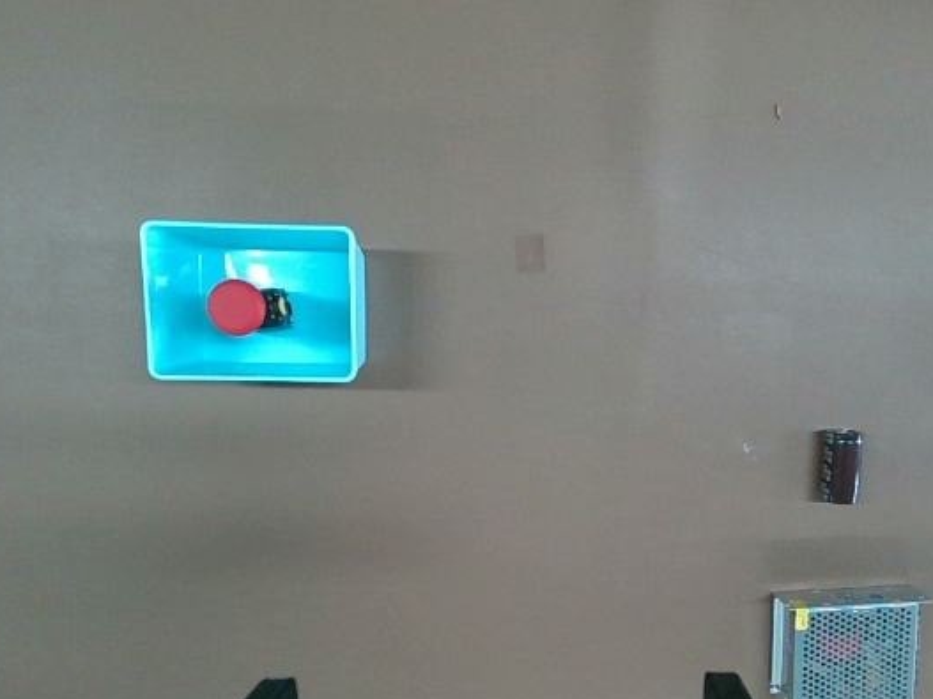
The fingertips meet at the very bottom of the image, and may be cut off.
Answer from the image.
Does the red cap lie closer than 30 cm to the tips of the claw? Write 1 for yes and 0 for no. 0
